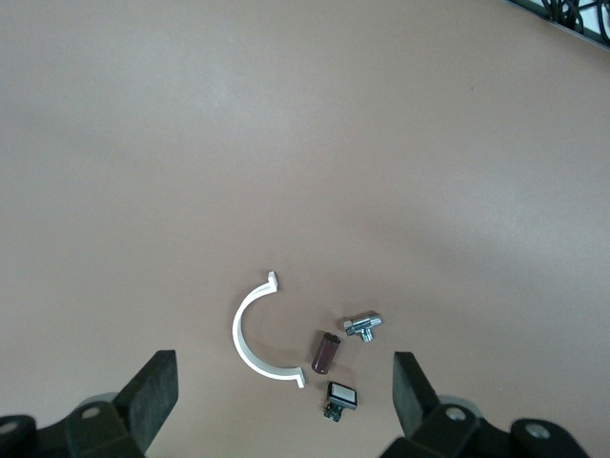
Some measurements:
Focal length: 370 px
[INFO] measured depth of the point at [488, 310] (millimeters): 593
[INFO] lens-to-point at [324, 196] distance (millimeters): 569
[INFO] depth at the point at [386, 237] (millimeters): 577
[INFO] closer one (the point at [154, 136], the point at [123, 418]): point at [123, 418]
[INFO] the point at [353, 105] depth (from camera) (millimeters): 541
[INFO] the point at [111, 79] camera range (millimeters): 549
